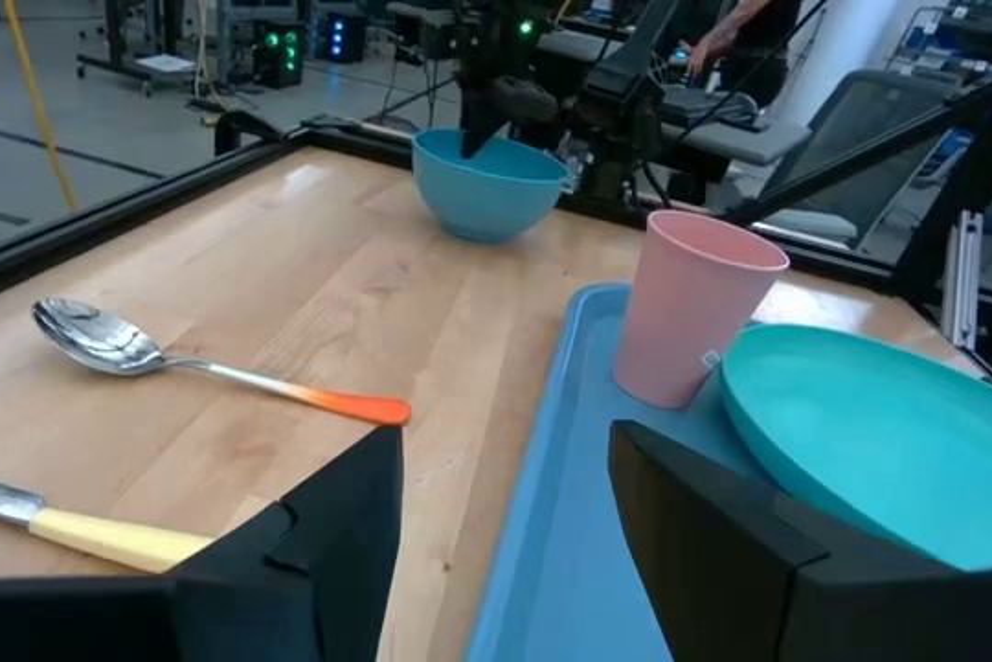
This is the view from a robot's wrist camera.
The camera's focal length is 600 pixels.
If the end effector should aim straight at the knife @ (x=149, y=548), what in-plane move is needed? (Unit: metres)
0.125 m left, then 0.100 m down

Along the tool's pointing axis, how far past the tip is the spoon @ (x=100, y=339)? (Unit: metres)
0.195 m

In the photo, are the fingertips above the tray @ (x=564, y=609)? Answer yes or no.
yes

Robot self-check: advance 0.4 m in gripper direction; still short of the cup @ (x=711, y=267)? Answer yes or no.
no

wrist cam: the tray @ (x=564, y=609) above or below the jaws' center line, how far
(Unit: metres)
0.135 m down

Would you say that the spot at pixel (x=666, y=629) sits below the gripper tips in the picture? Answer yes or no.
yes

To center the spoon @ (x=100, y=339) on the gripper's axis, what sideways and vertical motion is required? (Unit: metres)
0.193 m left, then 0.052 m down

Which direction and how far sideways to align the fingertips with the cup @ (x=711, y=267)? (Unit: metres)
0.133 m right

